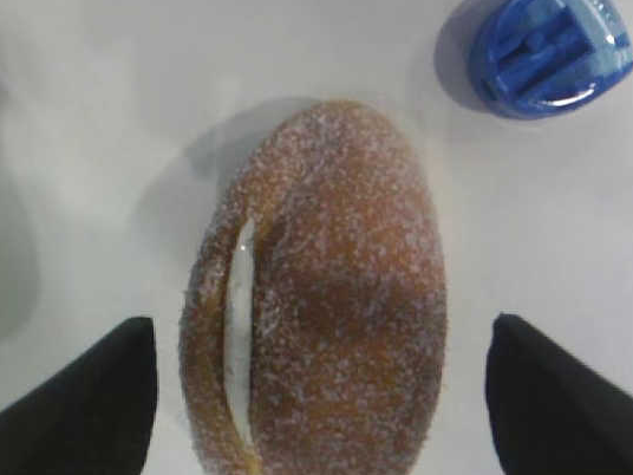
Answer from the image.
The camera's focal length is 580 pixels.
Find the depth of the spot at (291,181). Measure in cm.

13.1cm

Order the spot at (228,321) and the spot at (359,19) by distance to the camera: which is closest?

The spot at (228,321)

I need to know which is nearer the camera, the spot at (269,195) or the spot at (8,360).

The spot at (269,195)

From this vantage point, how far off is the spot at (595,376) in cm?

9.6cm

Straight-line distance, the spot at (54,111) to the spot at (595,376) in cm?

15.8cm

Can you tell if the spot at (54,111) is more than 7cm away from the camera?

Yes

